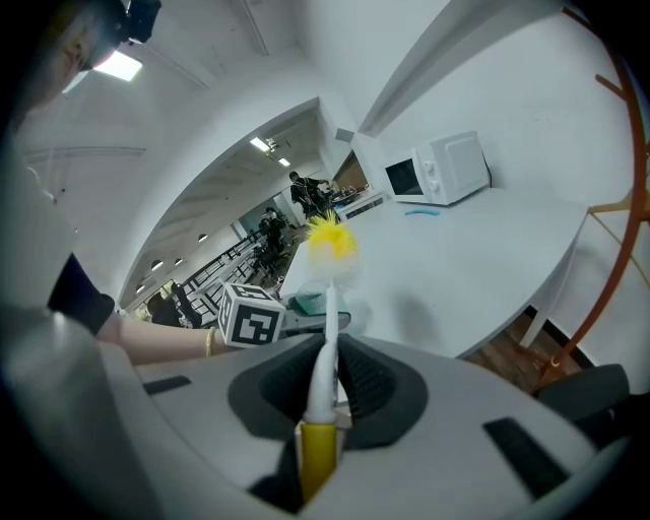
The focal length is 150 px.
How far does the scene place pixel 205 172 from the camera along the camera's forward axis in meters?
1.632

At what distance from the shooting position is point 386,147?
1.383 m

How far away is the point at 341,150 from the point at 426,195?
310.1 cm

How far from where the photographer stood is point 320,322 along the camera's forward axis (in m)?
0.218

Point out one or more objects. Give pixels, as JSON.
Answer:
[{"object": "yellow-bristled brush", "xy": [330, 241]}]

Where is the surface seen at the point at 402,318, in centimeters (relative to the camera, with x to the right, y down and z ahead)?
(12.3, 10.1, 23.8)

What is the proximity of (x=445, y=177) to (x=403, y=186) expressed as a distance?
0.885 ft

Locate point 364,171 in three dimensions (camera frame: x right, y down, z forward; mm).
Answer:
(478, -1245, 1977)

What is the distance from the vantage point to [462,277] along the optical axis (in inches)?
9.19

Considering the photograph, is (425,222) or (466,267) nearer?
(466,267)

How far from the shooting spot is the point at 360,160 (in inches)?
75.09

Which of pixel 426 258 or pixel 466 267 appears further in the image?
pixel 426 258

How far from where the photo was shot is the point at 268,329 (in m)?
0.173

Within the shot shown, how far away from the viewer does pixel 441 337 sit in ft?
0.574

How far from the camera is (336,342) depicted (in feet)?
0.330

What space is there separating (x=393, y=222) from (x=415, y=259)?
0.321 meters

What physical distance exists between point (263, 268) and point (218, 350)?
3159mm

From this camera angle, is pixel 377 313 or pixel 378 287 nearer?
pixel 377 313
